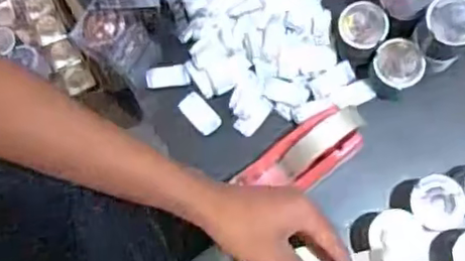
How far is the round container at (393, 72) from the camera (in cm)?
70.1
